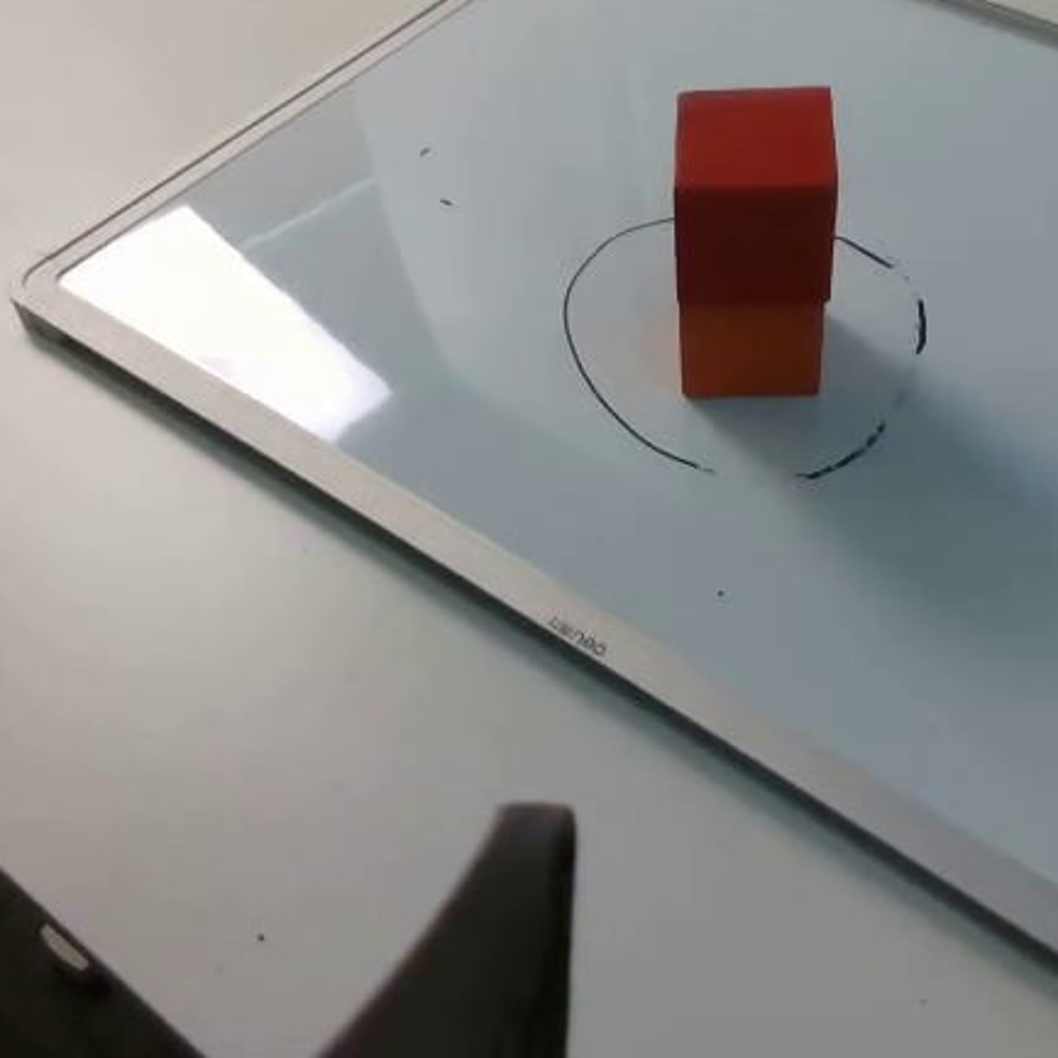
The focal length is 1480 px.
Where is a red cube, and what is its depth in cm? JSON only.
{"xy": [758, 147], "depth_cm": 46.0}
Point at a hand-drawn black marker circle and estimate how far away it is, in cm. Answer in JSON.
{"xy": [919, 355], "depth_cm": 53.5}
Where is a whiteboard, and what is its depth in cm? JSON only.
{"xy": [1044, 594], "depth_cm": 46.5}
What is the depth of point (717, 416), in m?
0.522
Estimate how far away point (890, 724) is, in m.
0.439
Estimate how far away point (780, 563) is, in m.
0.479
